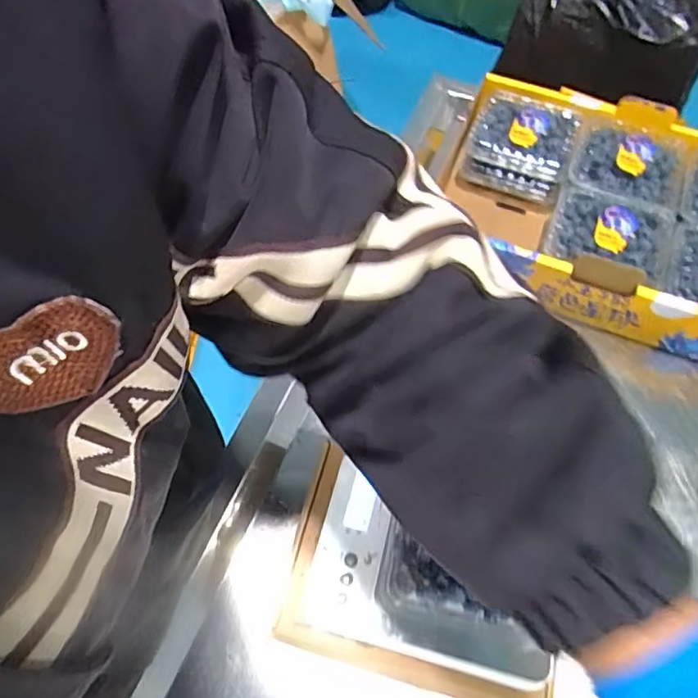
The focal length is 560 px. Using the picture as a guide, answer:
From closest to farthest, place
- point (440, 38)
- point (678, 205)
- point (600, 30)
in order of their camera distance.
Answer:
point (678, 205) < point (600, 30) < point (440, 38)

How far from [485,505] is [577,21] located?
1756 millimetres

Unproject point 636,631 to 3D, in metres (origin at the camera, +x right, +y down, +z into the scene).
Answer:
(0.101, 0.099, 0.197)

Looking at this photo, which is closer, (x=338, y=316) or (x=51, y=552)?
(x=51, y=552)

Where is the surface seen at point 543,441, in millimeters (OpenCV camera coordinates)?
(74, 35, 213)

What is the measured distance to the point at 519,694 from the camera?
0.41 metres

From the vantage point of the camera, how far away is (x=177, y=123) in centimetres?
16.9

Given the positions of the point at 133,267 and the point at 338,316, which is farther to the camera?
the point at 338,316

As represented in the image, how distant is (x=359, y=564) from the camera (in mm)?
436

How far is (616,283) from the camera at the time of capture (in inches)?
22.21

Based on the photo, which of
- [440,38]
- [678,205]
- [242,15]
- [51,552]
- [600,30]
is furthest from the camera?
[440,38]

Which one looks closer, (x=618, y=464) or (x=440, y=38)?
(x=618, y=464)

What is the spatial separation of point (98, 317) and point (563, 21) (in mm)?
1796

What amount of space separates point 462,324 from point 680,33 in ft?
5.39

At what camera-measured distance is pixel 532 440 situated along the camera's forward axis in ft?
0.70

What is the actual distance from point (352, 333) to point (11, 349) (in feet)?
0.42

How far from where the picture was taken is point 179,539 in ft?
1.12

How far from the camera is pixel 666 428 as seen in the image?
574mm

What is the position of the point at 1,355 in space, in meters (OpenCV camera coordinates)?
(-0.096, 0.002, 0.155)

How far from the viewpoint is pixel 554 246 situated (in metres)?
0.60

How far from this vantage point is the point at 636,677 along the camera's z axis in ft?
0.64

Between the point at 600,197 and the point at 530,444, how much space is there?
531 millimetres

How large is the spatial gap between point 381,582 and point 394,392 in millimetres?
212
